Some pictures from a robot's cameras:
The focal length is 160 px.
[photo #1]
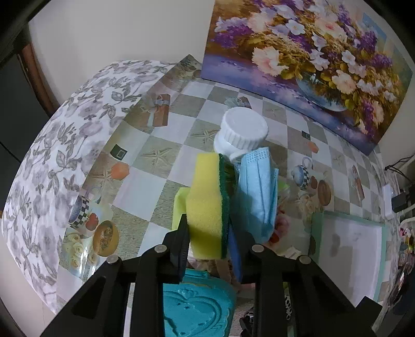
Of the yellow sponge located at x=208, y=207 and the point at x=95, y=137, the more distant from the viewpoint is the point at x=95, y=137.
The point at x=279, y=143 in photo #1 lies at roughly 280mm from the camera.
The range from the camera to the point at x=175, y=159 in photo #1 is 244mm.
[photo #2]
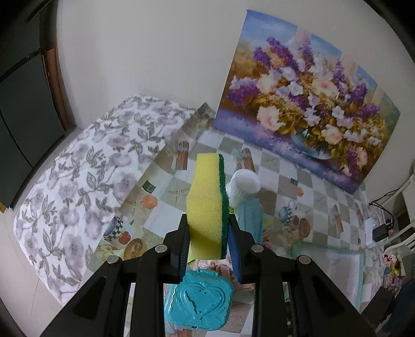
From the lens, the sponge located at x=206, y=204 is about 103mm away.
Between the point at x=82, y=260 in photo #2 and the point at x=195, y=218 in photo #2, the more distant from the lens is the point at x=82, y=260 in photo #2.
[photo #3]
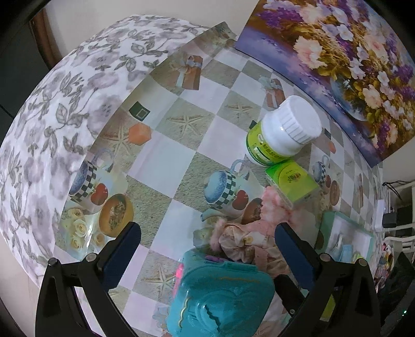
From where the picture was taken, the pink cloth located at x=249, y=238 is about 148mm away.
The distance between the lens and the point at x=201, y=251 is 176mm.
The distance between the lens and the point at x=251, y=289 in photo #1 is 172mm.
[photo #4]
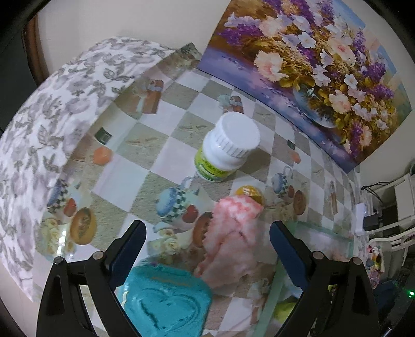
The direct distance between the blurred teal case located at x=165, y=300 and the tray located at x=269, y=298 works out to 197mm.
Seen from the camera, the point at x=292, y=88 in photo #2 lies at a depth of 330mm.
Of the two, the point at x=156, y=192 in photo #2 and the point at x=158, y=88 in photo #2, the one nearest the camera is the point at x=156, y=192 in photo #2.
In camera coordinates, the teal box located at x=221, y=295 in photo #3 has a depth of 89mm.
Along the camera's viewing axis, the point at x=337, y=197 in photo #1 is 242mm out.
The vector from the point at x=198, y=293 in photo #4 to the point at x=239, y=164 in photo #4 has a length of 144mm.
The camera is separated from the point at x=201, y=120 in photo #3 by 212mm.
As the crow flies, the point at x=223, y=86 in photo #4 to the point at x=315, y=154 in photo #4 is 298mm.
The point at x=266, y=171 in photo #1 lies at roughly 141mm from the camera.
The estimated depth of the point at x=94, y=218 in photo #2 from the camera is 262mm.
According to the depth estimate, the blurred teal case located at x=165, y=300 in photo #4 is 96mm from the camera.
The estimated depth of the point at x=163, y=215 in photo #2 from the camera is 297mm.
